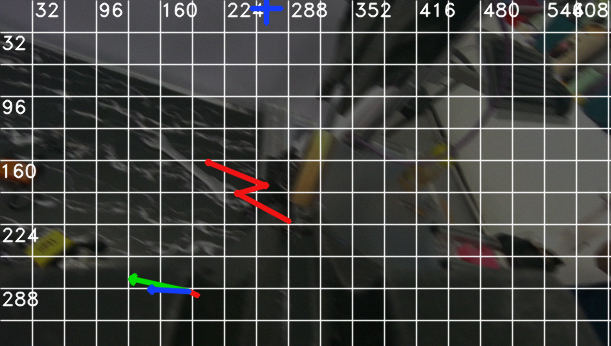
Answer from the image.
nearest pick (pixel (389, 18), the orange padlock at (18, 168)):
pixel (389, 18)
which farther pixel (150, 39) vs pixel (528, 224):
pixel (528, 224)
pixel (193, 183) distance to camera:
62 centimeters
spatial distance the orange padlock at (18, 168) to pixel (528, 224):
254 centimeters
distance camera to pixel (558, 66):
229 centimeters
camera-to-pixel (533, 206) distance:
206 centimeters
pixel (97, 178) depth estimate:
54 centimeters
